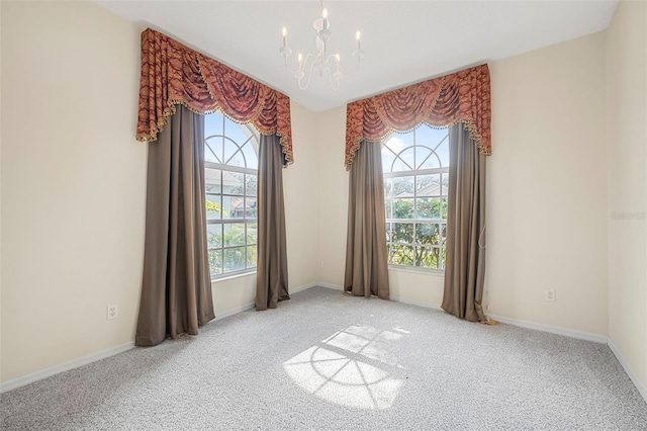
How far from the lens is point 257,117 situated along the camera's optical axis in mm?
3293

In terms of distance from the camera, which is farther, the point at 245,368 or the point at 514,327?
the point at 514,327

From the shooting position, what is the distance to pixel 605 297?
2.45 metres

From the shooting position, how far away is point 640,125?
1.81 m

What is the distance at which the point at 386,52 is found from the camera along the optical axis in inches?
109

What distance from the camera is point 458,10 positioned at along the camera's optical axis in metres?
2.20

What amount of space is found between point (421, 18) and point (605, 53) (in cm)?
170

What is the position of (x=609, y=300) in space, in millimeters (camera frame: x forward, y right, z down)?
(2418, 2492, 745)

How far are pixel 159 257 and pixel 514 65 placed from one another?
3.93 m

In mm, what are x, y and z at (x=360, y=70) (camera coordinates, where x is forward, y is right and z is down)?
(3109, 414, -1628)

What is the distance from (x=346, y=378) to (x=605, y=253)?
2.52 meters

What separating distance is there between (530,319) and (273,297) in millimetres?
2776

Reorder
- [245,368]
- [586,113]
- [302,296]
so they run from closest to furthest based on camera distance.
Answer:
1. [245,368]
2. [586,113]
3. [302,296]

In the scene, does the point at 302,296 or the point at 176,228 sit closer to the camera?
the point at 176,228

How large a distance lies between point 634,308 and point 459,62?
102 inches

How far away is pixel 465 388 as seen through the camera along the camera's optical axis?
1.81 meters

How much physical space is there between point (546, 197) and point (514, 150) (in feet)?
1.85

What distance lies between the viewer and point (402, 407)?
163 cm

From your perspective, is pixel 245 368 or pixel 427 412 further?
pixel 245 368

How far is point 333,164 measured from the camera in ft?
14.0

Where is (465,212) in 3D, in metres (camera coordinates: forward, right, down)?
(3.02, 1.55, -0.03)

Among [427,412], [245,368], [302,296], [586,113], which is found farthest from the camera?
[302,296]

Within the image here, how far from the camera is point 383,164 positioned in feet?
12.7
